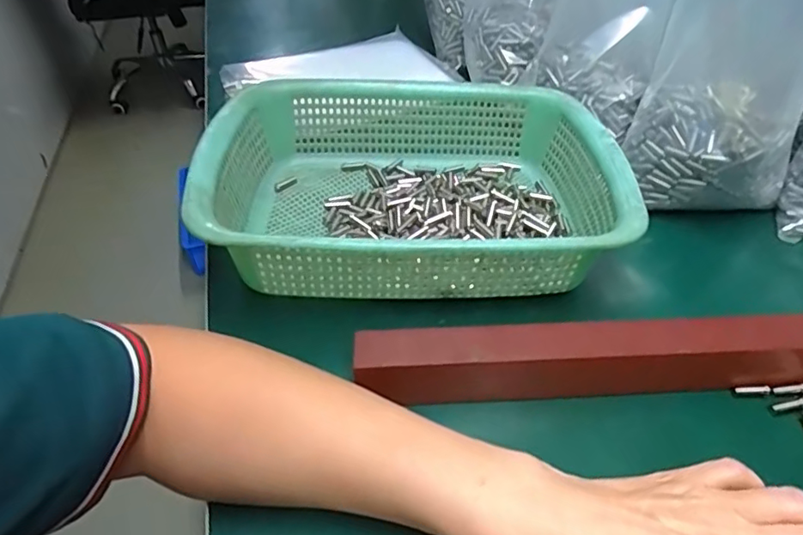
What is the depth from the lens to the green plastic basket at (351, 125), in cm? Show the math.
Edges: (183, 190), (640, 190)
Real size across the line of sight ≈ 35.5 cm
Size in the image = 640 − 183 = 457 px
Focal length ≈ 540 px
Distance from the camera = focal length × real size / size in the image = 540 × 35.5 / 457 = 41.9 cm
